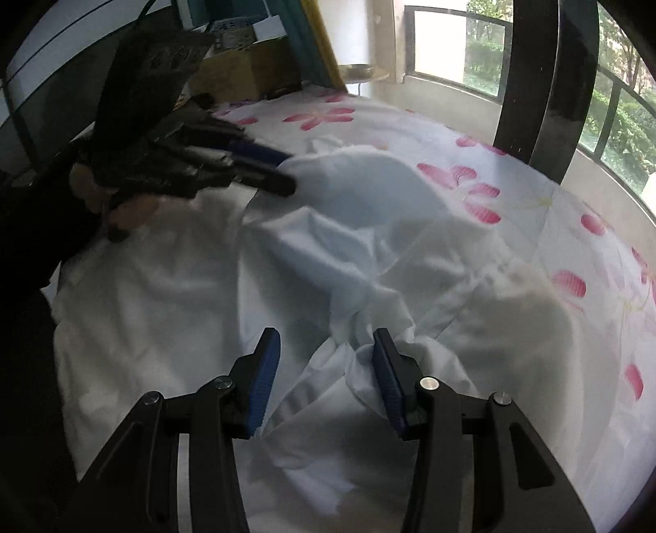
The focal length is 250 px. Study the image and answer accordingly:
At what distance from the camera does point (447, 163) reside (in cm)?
22.9

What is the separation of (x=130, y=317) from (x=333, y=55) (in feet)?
1.620

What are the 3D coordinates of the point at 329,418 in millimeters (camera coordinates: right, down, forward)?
(1, 65, 101)

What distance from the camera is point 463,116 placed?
1260mm

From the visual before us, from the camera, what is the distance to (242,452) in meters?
0.100

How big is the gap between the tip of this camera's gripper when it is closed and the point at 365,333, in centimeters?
2.1

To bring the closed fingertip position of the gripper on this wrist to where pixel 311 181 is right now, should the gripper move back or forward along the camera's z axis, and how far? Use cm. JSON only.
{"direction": "forward", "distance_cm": 2.9}

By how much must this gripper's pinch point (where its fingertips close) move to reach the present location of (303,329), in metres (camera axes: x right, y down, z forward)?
(-0.014, -0.006, 0.004)

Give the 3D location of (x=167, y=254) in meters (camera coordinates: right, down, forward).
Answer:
(-0.130, -0.015, 0.177)

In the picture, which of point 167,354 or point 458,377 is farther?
point 167,354

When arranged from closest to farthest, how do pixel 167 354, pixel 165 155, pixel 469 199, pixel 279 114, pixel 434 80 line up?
pixel 165 155
pixel 167 354
pixel 469 199
pixel 279 114
pixel 434 80

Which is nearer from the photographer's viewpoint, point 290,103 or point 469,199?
point 469,199

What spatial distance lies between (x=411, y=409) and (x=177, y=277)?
0.172 meters

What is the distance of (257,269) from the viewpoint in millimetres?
148

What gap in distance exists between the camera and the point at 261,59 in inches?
13.96

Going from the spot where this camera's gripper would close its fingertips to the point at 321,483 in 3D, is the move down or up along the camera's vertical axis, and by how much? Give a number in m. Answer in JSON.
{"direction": "down", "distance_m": 0.061}

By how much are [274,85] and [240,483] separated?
0.577 m

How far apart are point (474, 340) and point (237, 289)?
0.144 meters

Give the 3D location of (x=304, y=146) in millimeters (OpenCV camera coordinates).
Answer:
(-25, -137, 251)

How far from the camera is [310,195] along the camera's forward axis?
0.527 feet

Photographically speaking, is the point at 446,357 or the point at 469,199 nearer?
the point at 446,357

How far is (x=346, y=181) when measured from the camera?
15.6cm

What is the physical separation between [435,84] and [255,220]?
184.1 centimetres

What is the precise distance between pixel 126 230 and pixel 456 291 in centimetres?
28.0

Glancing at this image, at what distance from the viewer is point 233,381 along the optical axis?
77 mm

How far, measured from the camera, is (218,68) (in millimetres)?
371

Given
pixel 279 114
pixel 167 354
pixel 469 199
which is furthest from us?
pixel 279 114
